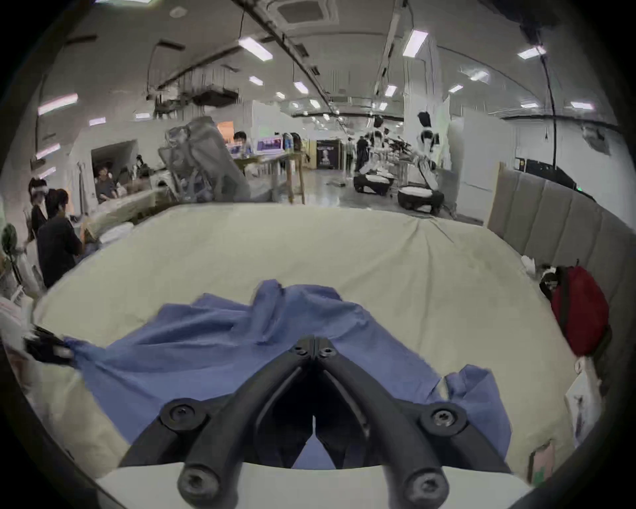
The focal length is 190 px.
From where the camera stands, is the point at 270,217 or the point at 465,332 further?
the point at 270,217

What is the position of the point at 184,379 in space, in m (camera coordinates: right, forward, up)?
(-0.177, 0.171, -0.166)

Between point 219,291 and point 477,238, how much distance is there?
37.11 inches

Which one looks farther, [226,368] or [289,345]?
[289,345]

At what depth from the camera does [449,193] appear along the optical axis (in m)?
2.577

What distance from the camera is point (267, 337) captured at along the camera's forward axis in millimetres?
254

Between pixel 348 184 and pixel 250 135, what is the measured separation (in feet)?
13.796

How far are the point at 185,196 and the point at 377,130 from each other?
3.247 metres

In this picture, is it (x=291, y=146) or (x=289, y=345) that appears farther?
(x=291, y=146)

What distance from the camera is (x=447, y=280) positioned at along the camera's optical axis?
1.292 ft

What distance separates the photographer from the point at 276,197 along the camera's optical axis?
1.312 metres

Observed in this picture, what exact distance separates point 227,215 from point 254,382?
0.861 metres

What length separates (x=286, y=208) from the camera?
2.873 feet

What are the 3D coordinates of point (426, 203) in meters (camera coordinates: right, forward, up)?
(1.570, 2.387, 0.747)

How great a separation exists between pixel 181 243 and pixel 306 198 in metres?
2.831

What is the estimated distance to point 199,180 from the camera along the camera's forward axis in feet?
4.739

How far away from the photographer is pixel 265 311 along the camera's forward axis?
0.953ft

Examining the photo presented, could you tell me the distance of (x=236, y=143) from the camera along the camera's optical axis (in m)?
1.895

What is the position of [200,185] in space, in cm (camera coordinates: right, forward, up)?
(-109.7, 146.8, 64.8)

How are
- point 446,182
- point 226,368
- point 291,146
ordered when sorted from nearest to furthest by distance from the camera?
point 226,368, point 291,146, point 446,182

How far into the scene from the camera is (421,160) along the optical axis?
7.507ft

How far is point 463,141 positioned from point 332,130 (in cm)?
530.4

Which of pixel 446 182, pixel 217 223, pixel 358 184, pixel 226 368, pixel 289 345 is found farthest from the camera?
pixel 358 184
